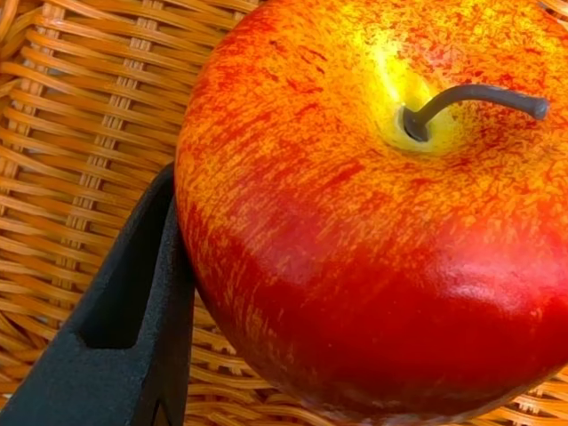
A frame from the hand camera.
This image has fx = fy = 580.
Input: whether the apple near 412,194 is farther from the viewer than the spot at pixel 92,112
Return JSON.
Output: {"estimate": false}
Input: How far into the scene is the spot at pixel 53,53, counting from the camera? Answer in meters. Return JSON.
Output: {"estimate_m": 0.17}
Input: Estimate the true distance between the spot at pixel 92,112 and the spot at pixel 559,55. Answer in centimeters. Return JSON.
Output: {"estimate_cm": 13}
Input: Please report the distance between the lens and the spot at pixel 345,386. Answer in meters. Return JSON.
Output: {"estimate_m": 0.08}
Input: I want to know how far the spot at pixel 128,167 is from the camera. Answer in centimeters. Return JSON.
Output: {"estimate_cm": 17}
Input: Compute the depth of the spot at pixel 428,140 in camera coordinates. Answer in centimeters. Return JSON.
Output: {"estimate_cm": 8}
